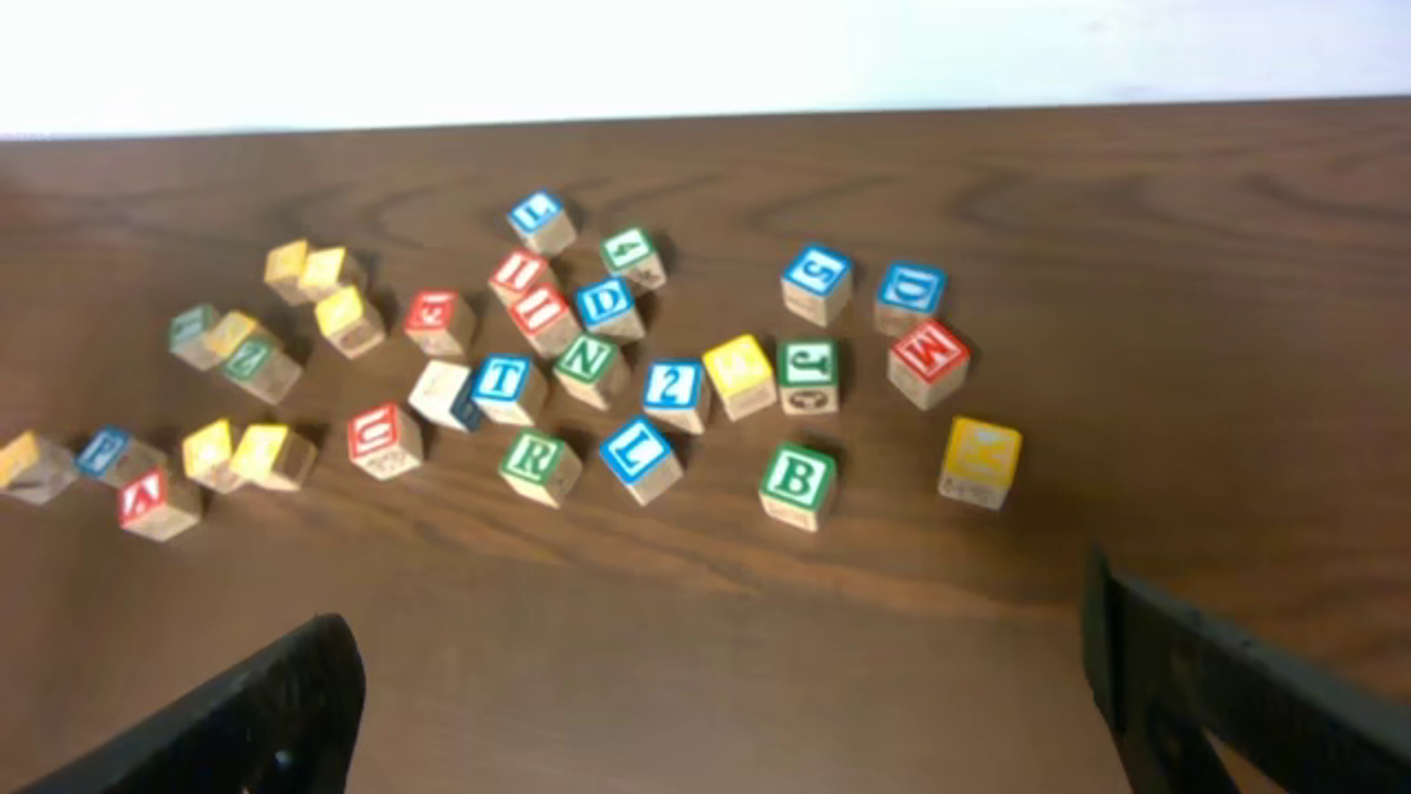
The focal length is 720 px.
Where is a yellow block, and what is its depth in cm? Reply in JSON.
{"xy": [737, 362], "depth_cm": 39.2}
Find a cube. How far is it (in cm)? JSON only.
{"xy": [640, 455], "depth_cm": 37.6}
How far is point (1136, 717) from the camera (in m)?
0.084
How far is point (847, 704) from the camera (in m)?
0.327
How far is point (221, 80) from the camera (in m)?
0.619
